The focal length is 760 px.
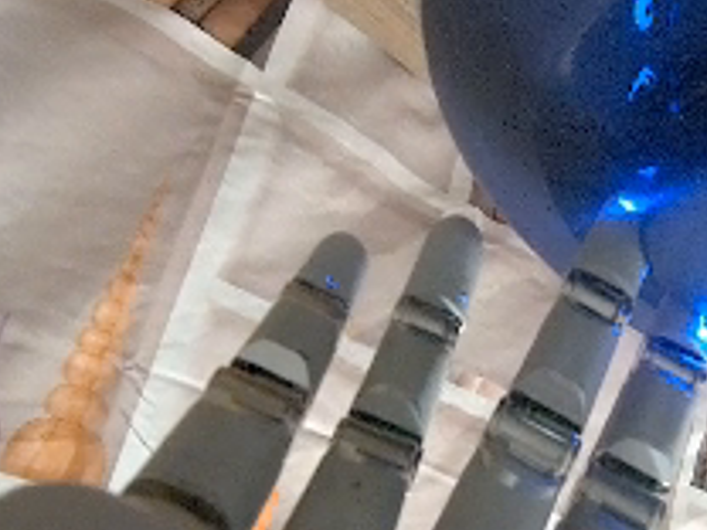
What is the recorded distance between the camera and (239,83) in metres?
0.623

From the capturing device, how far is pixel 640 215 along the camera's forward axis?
0.446ft

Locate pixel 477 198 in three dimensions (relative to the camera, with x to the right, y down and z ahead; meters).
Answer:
(0.116, -0.053, 0.703)

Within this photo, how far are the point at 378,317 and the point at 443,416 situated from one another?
0.094m

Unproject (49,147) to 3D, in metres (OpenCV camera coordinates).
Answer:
(-0.189, -0.063, 0.564)

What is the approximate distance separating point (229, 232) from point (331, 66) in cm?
15.8

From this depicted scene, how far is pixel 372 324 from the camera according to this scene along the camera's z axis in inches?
24.95

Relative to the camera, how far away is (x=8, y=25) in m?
0.567

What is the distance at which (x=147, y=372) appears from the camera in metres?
0.557

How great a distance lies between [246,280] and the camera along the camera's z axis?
59.9cm

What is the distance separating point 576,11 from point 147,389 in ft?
1.580

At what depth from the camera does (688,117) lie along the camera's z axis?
0.122 m

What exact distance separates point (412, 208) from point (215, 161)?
16.5cm

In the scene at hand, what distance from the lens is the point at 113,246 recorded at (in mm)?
566

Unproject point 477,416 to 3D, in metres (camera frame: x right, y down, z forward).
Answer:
(0.109, 0.122, 0.648)

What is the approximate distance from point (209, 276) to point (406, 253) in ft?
0.546

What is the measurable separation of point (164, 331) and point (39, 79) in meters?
0.164

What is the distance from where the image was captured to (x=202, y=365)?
573mm
